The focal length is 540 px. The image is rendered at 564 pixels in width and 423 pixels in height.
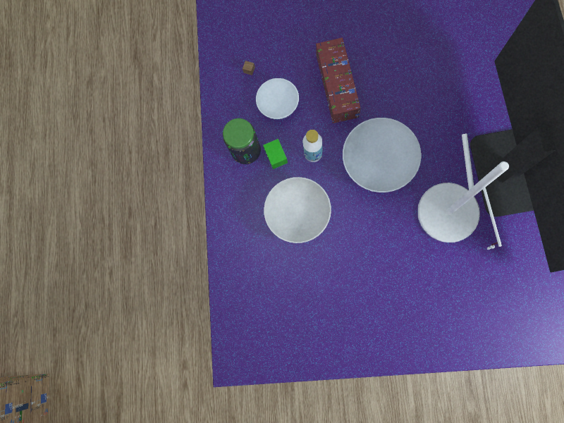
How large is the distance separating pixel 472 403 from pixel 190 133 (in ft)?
5.158

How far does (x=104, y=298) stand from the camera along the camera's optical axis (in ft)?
7.340

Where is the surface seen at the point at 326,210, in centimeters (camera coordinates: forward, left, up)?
(139.6, -11.3, 0.3)

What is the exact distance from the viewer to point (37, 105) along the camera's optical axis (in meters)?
2.427

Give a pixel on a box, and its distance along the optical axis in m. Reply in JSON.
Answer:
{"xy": [338, 80], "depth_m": 1.419}

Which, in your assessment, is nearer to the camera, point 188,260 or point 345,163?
point 345,163

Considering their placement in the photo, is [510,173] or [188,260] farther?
[188,260]

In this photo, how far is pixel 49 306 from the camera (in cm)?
224.8

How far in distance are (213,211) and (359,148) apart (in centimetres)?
42.1

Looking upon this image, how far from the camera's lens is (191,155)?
2328 mm

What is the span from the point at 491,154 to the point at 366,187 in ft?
1.116

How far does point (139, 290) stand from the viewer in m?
2.233

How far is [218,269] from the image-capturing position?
4.648 feet

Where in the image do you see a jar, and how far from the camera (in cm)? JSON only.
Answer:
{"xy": [242, 141], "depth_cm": 132.5}

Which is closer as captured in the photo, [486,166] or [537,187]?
[537,187]

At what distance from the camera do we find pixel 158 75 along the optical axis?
241.1cm

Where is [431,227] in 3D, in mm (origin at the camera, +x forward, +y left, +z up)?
(1383, -382, -40)

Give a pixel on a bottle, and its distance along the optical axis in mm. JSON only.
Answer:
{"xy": [312, 146], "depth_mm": 1337}

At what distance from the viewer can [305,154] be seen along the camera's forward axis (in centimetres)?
141.2

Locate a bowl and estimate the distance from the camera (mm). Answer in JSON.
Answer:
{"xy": [277, 98], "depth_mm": 1491}

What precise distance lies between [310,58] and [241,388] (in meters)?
1.302
